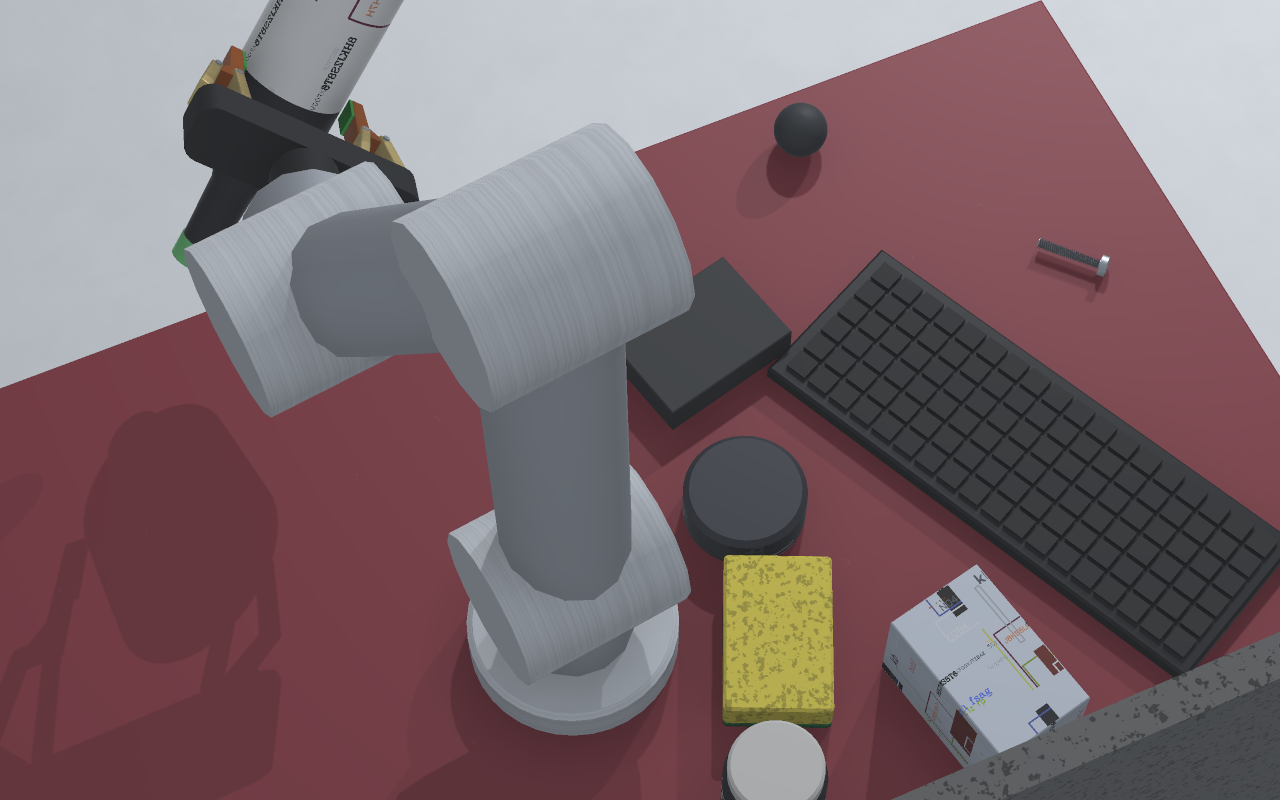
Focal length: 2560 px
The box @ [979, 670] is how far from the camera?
1.63 m.

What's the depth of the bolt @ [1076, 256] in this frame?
1.85 m.

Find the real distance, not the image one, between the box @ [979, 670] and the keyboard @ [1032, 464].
0.19 m.

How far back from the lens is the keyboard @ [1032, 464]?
1.76 m.

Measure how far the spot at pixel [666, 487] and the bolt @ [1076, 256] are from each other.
0.35 m.

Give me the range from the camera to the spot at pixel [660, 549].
1.58 m.

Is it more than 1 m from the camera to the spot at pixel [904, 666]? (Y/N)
Y.

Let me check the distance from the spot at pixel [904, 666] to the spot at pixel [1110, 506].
0.20 m.

